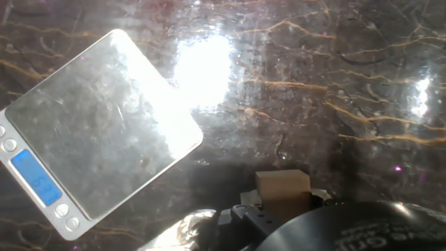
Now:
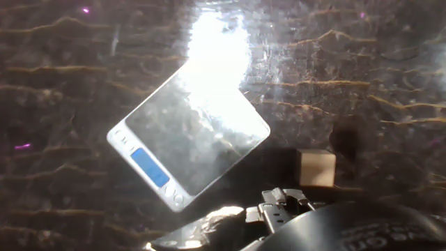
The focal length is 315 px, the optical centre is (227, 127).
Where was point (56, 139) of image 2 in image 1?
out of view
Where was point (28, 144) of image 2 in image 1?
out of view
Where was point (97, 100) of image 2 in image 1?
out of view
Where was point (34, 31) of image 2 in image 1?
out of view
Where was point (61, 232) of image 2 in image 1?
out of view
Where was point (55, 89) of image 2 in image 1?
out of view
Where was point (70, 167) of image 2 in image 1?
out of view
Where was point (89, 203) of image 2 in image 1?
out of view
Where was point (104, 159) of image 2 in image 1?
out of view
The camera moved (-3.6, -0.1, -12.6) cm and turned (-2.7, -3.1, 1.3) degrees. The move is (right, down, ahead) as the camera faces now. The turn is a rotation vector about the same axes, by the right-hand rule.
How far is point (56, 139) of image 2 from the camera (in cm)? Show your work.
Match in image 1: out of view, so can't triangulate
Depth ≈ 37.2 cm
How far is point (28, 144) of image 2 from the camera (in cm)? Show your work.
Match in image 1: out of view, so can't triangulate
Depth ≈ 37.2 cm
